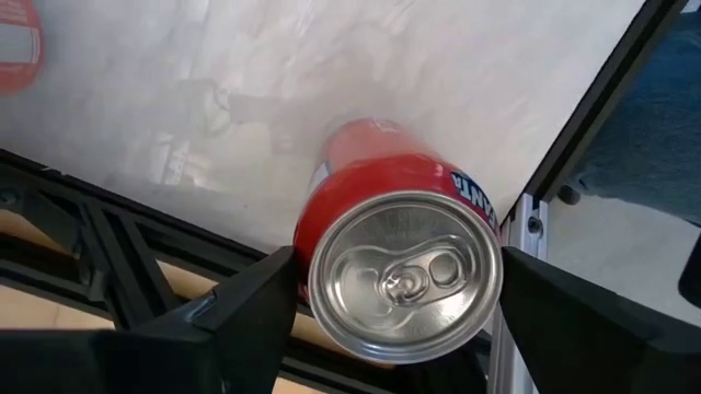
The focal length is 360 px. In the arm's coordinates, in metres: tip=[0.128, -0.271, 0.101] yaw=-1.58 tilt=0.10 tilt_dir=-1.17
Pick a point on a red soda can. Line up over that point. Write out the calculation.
Red soda can: at (400, 275)
Spot straight below the gripper: (386, 262)
Error right in the picture ≈ 0.001 m
Error up in the picture ≈ 0.003 m
Picture right, in the arm's axes = (cos(yaw), sin(yaw)) = (cos(-1.58), sin(-1.58)) = (-0.009, -1.000)
Picture up, in the arm's axes = (-sin(yaw), cos(yaw)) = (1.000, -0.009)
Move = error right · picture right + error up · picture up = 0.001 · (-0.009, -1.000) + 0.003 · (1.000, -0.009) = (0.003, -0.001) m
New position = tip + move = (0.128, -0.271) + (0.003, -0.001) = (0.131, -0.272) m
Length of the move = √(0.003² + (-0.001)²) = 0.003 m
Already lined up (within 0.02 m)? 0.003 < 0.02, so yes
